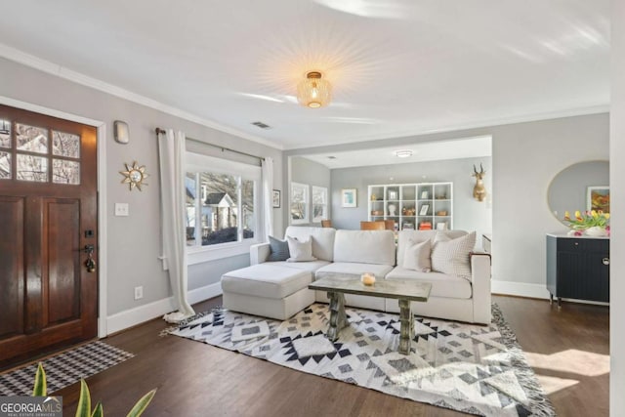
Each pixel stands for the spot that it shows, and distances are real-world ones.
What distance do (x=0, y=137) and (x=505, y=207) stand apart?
208 inches

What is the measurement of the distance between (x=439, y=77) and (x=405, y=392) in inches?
101

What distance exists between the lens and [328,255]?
13.8ft

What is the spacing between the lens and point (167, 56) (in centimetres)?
235

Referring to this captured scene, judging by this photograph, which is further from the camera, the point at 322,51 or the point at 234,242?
the point at 234,242

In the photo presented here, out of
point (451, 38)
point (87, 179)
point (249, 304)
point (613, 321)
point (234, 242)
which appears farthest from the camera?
point (234, 242)

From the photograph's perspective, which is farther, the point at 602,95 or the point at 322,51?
the point at 602,95

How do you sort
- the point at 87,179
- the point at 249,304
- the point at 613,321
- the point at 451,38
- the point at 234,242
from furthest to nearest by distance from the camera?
the point at 234,242 → the point at 249,304 → the point at 87,179 → the point at 451,38 → the point at 613,321

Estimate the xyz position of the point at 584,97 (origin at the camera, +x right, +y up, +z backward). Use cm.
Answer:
(296, 121, -327)

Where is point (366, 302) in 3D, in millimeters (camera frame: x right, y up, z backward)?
(621, -1074, -3436)

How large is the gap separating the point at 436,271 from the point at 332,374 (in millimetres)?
1799

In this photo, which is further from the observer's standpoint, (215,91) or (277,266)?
(277,266)

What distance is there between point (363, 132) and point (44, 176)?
381 cm

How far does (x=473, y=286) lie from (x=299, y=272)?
1828 mm

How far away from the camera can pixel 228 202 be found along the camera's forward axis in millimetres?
4484

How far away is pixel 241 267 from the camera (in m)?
4.64

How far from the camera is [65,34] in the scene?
2.07 metres

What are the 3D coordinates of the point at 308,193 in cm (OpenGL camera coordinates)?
(-10, 35, -709)

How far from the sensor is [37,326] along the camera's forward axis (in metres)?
2.42

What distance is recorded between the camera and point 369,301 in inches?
135

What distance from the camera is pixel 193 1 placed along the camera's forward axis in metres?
1.74

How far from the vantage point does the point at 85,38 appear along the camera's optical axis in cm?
212

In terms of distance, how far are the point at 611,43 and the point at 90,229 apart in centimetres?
360
